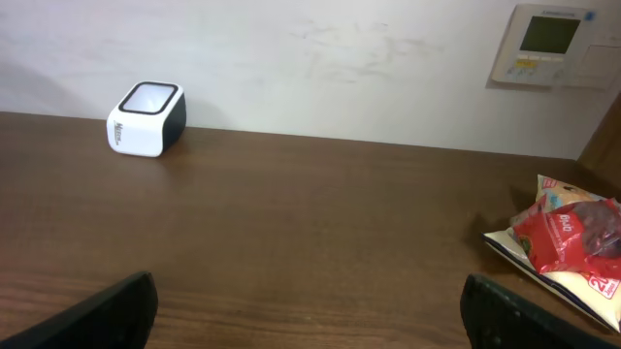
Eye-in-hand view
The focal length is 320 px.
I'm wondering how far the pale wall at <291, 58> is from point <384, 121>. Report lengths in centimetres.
Just about 21.7 centimetres.
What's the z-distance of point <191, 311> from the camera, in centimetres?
27.5 centimetres.
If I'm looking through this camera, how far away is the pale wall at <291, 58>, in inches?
Around 22.3 inches.
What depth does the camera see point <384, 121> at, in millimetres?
624 millimetres or so.
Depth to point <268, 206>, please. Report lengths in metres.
0.424 metres or so.
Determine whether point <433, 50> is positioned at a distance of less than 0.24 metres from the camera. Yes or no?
no
